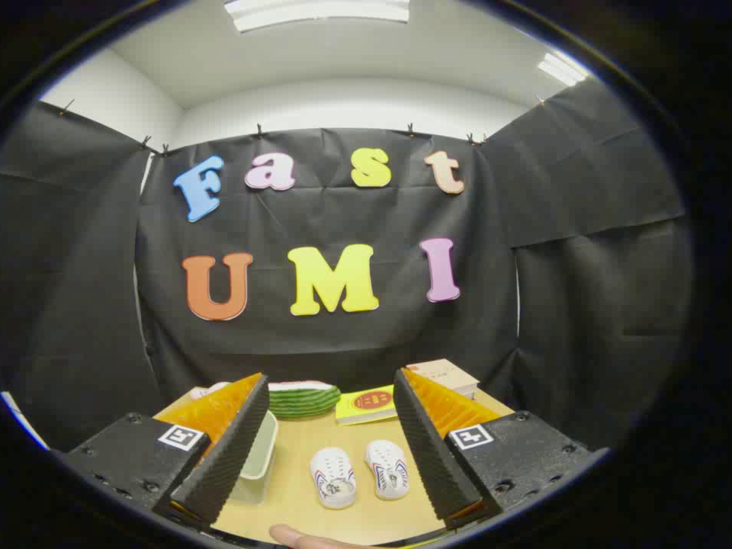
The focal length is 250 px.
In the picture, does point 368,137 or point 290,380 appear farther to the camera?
point 368,137

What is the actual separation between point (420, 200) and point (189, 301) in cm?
117.5

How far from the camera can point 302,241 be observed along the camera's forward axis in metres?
0.996

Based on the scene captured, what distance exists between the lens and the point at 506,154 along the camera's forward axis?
39.75 inches

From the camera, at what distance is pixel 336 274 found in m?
1.006

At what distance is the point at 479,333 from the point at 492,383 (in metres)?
0.362

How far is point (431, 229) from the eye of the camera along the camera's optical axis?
3.607ft

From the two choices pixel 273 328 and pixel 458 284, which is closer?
pixel 273 328

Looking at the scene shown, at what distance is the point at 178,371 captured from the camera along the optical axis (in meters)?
0.792

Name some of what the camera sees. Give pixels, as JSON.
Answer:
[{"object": "table", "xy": [309, 512]}, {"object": "storage box", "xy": [258, 457]}]

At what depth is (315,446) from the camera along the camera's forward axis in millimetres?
512

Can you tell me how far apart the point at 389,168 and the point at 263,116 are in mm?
884

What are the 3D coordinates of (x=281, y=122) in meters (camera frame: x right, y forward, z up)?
(-0.443, 1.087, 1.015)

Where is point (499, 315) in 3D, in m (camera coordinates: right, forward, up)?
(0.669, 1.075, -0.225)

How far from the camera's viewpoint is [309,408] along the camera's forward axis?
0.639 meters

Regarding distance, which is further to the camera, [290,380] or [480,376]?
[480,376]

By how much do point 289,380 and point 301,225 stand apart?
76.4cm

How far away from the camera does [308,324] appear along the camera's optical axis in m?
0.955
